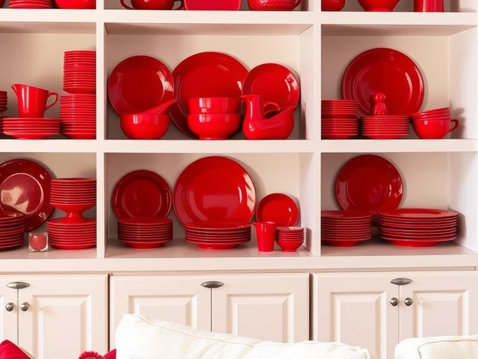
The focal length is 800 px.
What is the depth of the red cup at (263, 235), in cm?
325.6
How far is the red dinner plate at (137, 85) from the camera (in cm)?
351.0
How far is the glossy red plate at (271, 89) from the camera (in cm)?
353.3
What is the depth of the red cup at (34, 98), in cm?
321.3
